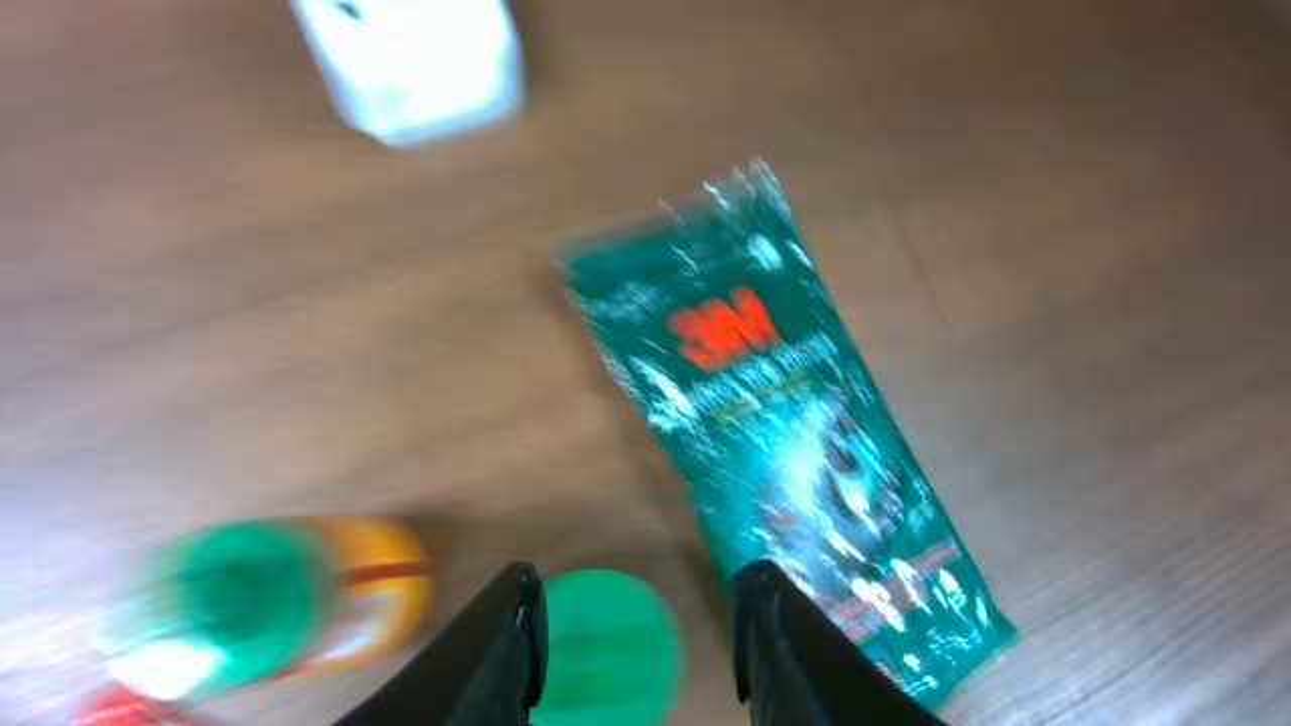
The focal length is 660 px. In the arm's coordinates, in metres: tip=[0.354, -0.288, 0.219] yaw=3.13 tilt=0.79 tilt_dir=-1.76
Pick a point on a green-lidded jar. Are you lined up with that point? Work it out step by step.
Green-lidded jar: at (612, 626)
Spot straight below the gripper: (568, 584)
Error right in the picture ~ 0.017 m
Error up in the picture ~ -0.015 m
Picture right, in the arm's axes = (cos(yaw), sin(yaw)) = (cos(3.13), sin(3.13)) = (-1.000, 0.012)
Picture up, in the arm's axes = (-sin(yaw), cos(yaw)) = (-0.012, -1.000)
Move = error right * picture right + error up * picture up = 0.017 * (-1.000, 0.012) + (-0.015) * (-0.012, -1.000) = (-0.017, 0.015) m
Goal = tip + move = (0.354, -0.288) + (-0.017, 0.015) = (0.337, -0.273) m
Length of the move = sqrt((-0.017)**2 + 0.015**2) = 0.023 m
Lined up (within 0.02 m)? 0.023 >= 0.02, so no
